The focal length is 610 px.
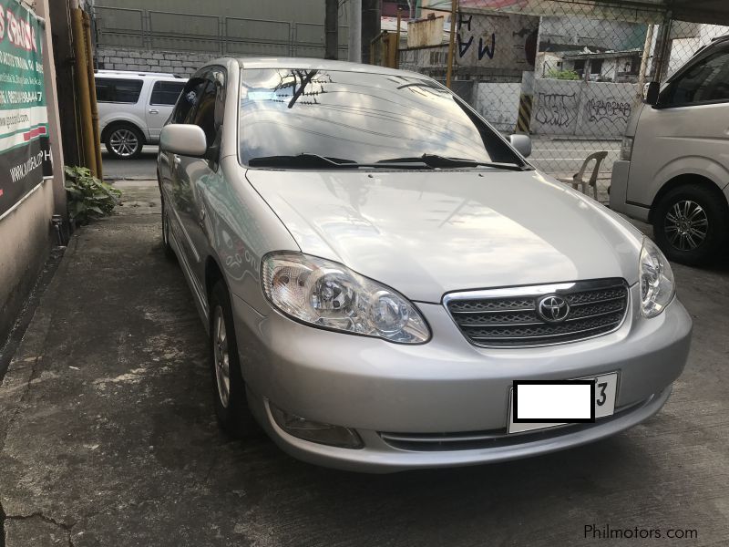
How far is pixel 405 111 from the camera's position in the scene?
10.7 ft

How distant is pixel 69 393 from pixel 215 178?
125 cm

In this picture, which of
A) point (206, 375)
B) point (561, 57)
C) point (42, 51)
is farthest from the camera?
point (561, 57)

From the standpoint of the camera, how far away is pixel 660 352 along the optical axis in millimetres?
2135

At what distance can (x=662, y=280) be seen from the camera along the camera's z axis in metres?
2.39

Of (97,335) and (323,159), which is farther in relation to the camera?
(97,335)

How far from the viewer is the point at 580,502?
2.26 metres

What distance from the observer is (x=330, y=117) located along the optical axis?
307cm

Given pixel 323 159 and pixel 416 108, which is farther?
pixel 416 108

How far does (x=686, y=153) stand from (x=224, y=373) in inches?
176

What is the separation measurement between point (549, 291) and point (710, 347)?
91.3 inches

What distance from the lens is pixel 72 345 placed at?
344cm

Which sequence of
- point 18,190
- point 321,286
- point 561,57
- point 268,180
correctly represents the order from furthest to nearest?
point 561,57
point 18,190
point 268,180
point 321,286

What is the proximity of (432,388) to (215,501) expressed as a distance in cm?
96

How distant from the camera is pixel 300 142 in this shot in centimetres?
289

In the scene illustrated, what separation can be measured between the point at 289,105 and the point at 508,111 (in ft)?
54.6

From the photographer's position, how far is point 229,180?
2.59m

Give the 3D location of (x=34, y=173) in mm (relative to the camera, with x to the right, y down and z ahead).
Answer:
(-2380, -719, 4422)

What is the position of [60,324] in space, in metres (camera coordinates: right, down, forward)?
(-1.84, 0.31, 3.71)

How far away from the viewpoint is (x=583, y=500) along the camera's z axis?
89.7 inches

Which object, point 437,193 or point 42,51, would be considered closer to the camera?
point 437,193

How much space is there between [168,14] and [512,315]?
23.7 meters

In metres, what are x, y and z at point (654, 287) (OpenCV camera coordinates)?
(1.10, 0.05, 2.33)
